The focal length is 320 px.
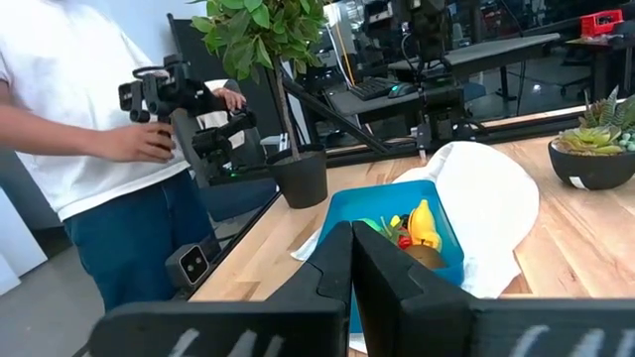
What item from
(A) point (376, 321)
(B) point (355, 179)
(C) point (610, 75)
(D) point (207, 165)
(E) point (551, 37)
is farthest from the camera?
(C) point (610, 75)

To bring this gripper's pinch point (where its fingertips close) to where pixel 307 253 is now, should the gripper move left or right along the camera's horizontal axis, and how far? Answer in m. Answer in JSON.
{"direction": "left", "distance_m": 0.035}

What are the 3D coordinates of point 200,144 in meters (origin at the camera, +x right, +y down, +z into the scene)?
(-0.334, -0.095, 0.872)

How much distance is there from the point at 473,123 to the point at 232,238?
578mm

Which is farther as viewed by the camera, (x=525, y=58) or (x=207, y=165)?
(x=525, y=58)

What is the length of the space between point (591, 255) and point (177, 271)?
484 millimetres

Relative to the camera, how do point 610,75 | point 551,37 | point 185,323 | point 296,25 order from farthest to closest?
1. point 610,75
2. point 551,37
3. point 296,25
4. point 185,323

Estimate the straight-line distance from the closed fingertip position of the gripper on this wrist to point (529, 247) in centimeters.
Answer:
34.3

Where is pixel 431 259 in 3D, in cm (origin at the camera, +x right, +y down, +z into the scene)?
(9.5, 7.1, 28.7)

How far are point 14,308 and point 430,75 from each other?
10.559 ft

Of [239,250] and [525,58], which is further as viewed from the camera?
[525,58]

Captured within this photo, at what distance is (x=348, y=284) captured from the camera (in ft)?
0.219

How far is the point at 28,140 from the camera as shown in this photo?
21.87 inches

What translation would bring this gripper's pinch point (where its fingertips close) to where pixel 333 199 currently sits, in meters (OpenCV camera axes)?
(0.001, 0.007, 0.298)

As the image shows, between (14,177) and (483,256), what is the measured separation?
4.701m

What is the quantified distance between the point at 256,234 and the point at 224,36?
1.064ft

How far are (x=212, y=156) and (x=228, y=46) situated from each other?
1.547 feet

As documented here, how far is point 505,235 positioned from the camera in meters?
0.354

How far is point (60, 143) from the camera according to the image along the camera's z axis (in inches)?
22.44

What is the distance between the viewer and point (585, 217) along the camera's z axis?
38.7cm

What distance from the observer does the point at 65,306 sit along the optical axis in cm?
218.5

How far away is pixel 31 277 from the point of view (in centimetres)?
280.7

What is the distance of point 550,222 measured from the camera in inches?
15.58

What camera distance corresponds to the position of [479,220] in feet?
1.265

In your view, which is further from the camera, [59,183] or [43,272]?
[43,272]

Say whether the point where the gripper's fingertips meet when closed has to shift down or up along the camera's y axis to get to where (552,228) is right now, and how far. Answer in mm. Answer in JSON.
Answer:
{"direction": "down", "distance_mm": 40}

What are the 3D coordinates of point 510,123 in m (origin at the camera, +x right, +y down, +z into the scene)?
(0.439, -0.132, 0.758)
